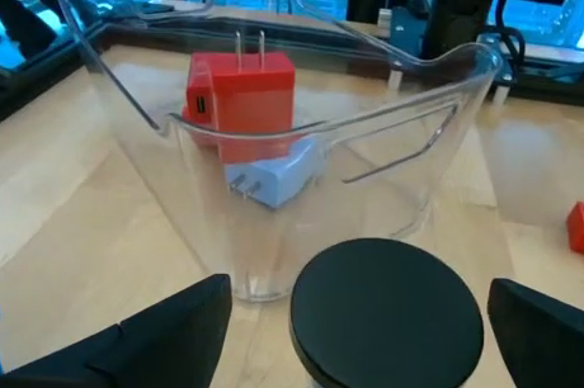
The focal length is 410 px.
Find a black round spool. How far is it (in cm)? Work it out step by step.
Pixel: (386, 322)
Edge pixels: (292, 340), (481, 348)
Size in pixels = sqrt((481 - 292)^2 + (348 - 340)^2) = 189 px
Real size: about 4.1 cm
Distance = focal length * real size / size in pixels = 410 * 4.1 / 189 = 8.9 cm
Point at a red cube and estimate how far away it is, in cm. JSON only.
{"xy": [243, 103], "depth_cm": 22.7}
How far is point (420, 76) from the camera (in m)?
0.412
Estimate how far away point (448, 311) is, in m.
0.096
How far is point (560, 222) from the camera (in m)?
0.282
